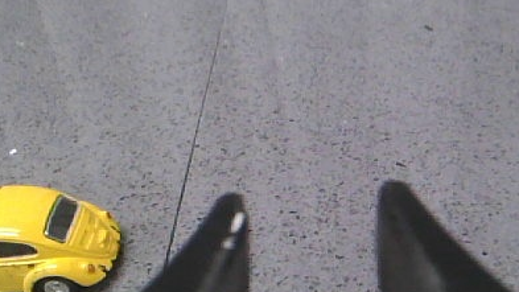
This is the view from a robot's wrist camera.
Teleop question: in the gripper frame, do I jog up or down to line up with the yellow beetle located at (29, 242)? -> down
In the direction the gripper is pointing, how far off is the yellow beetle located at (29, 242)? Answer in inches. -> 5.6
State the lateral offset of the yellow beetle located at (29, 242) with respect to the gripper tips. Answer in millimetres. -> left 126
